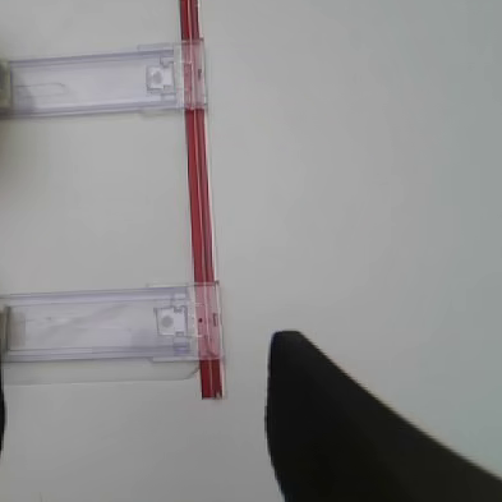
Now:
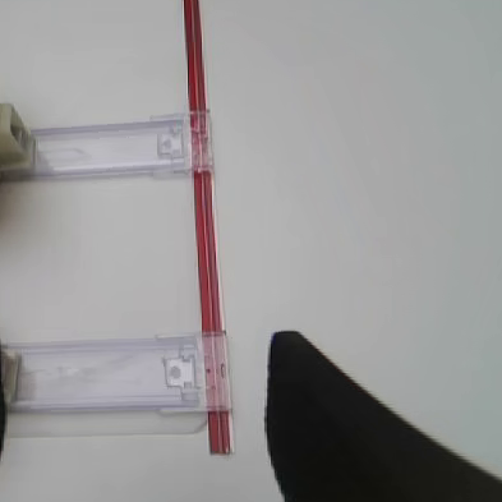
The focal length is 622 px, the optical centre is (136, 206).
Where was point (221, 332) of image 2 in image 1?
[214, 282]
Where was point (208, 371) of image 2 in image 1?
[201, 320]
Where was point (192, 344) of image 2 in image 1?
[184, 294]
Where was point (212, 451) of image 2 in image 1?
[203, 396]
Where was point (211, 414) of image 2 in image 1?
[203, 362]
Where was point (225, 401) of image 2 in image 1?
[217, 350]
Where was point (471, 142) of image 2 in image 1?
[482, 73]
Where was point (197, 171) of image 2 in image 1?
[189, 109]
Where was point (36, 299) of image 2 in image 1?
[22, 248]
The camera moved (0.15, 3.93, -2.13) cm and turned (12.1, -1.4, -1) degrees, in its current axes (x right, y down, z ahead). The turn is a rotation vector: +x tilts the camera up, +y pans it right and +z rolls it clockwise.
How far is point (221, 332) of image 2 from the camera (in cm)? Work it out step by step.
In image 1: (214, 282)
Lens distortion: small
Without the rotation = (214, 282) rotated by (-12.1, 1.4, 1) degrees = (231, 423)
Disparity in y = 423 - 332 = 91 px
Pixels from centre = 423 - 206 = 217 px
Depth = (focal length × move down - pixels from centre × move ahead) / disparity = (622 × 3.93 - 217 × (-2.13)) / 91 = (2444.46 - (-462.21)) / 91 = 2906.67 / 91 = 31.9 cm
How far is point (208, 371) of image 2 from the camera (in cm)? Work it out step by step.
In image 1: (201, 320)
Lens distortion: small
Without the rotation = (201, 320) rotated by (-12.1, 1.4, 1) degrees = (218, 465)
Disparity in y = 465 - 371 = 94 px
Pixels from centre = 465 - 206 = 259 px
Depth = (focal length × move down - pixels from centre × move ahead) / disparity = (622 × 3.93 - 259 × (-2.13)) / 94 = (2444.46 - (-551.67)) / 94 = 2996.13 / 94 = 31.9 cm
